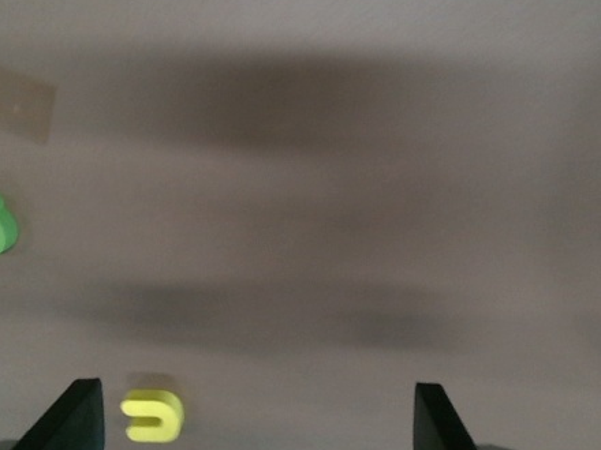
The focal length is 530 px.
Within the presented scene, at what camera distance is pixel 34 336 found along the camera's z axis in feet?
0.756

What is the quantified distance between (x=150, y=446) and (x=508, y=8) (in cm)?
23.6

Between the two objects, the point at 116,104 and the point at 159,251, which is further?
the point at 159,251

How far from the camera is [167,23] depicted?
17.7 centimetres

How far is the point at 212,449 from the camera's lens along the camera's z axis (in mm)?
247

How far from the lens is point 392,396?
0.751 feet

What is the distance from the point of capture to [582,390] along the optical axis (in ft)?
0.722

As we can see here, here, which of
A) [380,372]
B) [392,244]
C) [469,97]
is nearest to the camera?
[469,97]

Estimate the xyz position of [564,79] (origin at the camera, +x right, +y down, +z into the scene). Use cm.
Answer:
(8.9, -4.9, 17.4)

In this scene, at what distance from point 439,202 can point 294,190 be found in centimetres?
5.4

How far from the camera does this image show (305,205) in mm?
199

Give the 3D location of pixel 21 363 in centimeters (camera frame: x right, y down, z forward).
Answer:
(-12.5, 6.2, 23.7)

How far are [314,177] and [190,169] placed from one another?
0.046 metres

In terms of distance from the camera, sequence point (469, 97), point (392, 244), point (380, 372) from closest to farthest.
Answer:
point (469, 97) < point (392, 244) < point (380, 372)

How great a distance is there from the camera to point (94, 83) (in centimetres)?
18.7

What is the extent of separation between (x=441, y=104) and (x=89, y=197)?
0.136 meters

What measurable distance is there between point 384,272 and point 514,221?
5.2cm

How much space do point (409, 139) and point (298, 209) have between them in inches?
1.89

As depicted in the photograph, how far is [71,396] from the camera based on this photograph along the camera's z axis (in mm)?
138

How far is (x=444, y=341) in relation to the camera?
0.217 m

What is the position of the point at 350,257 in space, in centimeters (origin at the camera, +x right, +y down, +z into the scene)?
(1.9, 1.2, 20.6)
